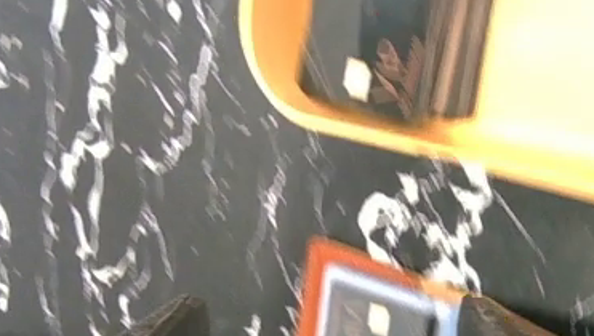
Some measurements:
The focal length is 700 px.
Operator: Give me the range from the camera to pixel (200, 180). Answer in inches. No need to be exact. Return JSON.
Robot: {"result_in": 14}
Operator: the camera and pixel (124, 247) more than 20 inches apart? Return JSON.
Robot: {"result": false}
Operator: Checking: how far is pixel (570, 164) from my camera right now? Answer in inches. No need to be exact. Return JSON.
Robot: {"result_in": 9}
